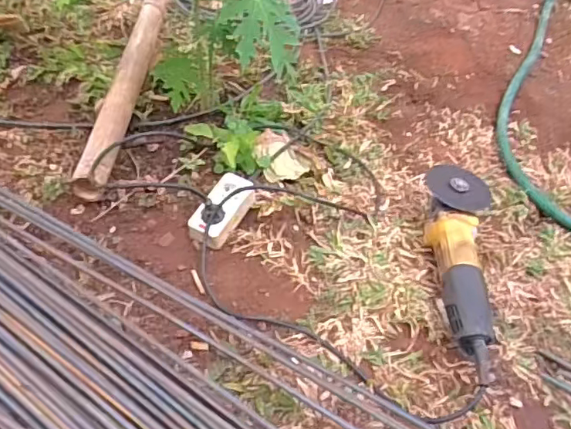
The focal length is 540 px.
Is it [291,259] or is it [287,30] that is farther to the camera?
[287,30]

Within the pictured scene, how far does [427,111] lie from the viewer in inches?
44.22

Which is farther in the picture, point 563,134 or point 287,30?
point 287,30

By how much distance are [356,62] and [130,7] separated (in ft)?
1.796

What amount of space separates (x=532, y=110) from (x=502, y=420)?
703mm

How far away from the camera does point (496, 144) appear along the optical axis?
1048mm

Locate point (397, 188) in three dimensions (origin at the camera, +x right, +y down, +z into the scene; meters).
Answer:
(0.196, -0.045, 0.947)

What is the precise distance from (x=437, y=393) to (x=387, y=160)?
455 millimetres

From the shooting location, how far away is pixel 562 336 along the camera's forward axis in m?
0.737

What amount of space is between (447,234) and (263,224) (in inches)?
10.84

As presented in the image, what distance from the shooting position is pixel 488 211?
0.927 m

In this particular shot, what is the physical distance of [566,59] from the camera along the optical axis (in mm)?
1286

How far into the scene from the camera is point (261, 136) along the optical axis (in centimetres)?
95.6

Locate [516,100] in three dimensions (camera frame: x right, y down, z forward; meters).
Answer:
(0.475, -0.234, 1.118)

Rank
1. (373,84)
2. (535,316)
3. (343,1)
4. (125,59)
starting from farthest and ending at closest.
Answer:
(343,1), (373,84), (125,59), (535,316)

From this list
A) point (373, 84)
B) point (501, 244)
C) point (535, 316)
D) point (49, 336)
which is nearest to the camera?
point (49, 336)

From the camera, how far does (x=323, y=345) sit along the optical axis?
710mm

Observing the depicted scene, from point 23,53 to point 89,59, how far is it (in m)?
0.138

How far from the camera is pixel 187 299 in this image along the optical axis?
0.680 metres

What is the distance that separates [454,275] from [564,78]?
0.731 m

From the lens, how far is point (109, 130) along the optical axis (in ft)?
2.906

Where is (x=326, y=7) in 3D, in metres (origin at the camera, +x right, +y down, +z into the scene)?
(0.104, -0.531, 1.391)

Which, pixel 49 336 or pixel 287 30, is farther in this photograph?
pixel 287 30
